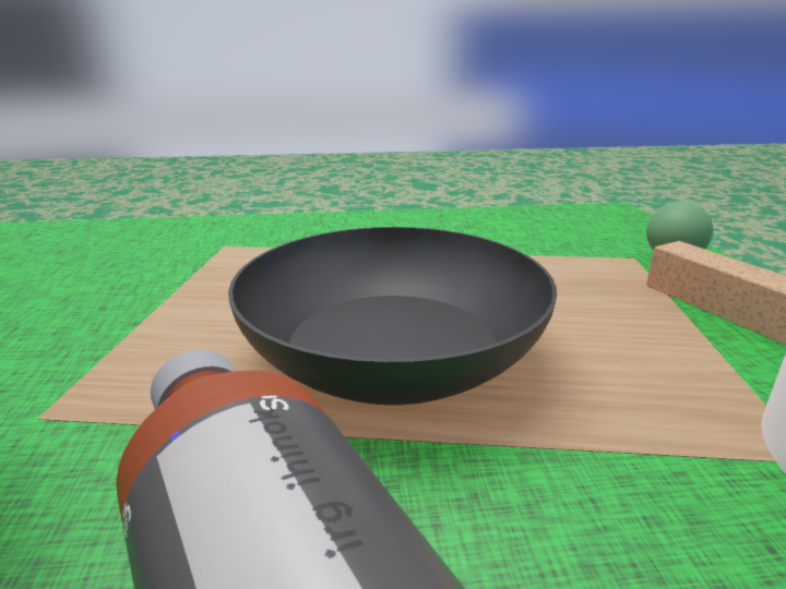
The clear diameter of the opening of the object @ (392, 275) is 0.150 m.
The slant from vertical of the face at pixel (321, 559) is 88 deg.
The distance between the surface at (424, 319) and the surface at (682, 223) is 0.206 m.
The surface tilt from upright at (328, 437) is 53 deg.
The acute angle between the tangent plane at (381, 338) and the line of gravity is 90 deg.
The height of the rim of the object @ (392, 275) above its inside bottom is 0.036 m.
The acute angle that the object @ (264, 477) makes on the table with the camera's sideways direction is 58 deg.
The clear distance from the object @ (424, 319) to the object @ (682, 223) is 0.148 m.
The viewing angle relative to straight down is 65 deg.
